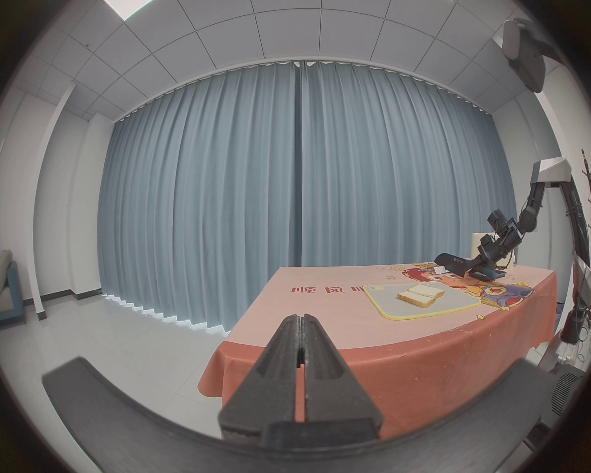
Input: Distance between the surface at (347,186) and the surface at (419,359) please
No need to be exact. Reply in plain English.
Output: 4 feet
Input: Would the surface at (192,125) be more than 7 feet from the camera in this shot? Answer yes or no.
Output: No
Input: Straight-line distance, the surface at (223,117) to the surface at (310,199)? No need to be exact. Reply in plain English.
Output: 4 feet
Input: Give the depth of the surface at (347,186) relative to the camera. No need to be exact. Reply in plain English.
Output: It's roughly 4 feet from the lens.
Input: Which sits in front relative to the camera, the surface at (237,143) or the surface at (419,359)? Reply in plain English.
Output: the surface at (419,359)
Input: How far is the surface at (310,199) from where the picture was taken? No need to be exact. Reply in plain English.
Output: Its depth is about 4 feet.
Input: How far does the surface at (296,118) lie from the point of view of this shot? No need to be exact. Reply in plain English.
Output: It's roughly 4 feet from the lens.
